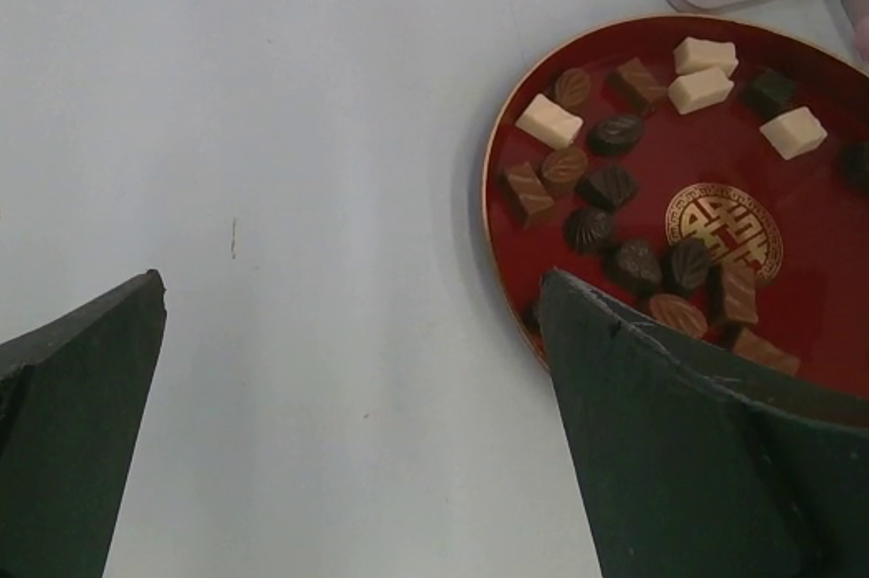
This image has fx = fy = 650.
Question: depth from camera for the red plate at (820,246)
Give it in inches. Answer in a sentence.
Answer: The camera is separated from the red plate at (820,246) by 15.0 in.

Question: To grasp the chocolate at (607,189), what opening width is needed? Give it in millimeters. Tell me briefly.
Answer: In reality, the chocolate at (607,189) is 29 mm wide.

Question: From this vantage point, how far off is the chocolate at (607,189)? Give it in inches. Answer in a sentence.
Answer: The distance from the camera to the chocolate at (607,189) is 14.8 in.

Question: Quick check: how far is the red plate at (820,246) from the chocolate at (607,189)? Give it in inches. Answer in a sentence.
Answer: The vector from the red plate at (820,246) to the chocolate at (607,189) has a length of 5.3 in.

